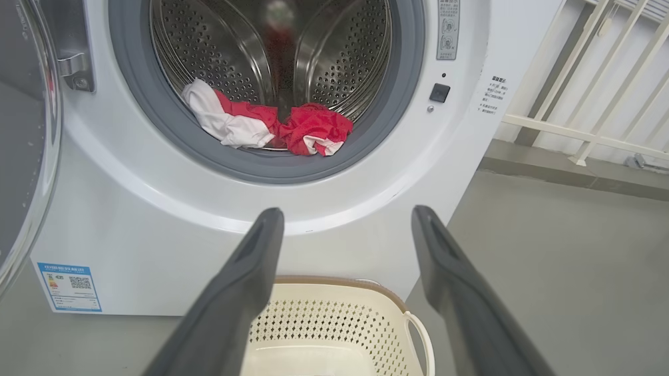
> Say the depth of the spot at (478, 312). A rough figure will do.
0.07 m.
> Say the depth of the spot at (64, 251). A rough figure will do.
0.46 m.
> Say the depth of the spot at (126, 186). A rough figure will do.
0.41 m.
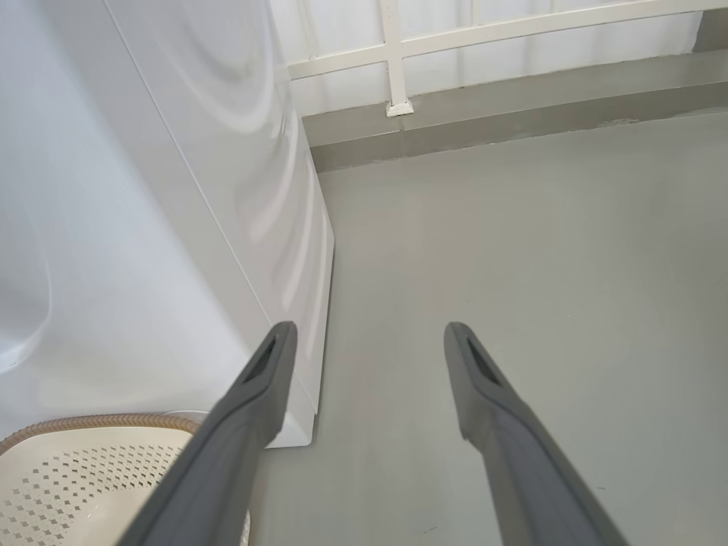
> Say the depth of the spot at (685, 29). A rough figure will do.
1.12 m.
> Say the depth of the spot at (709, 513). A rough figure will do.
0.34 m.
> Say the depth of the spot at (607, 226). A rough figure will do.
0.70 m.
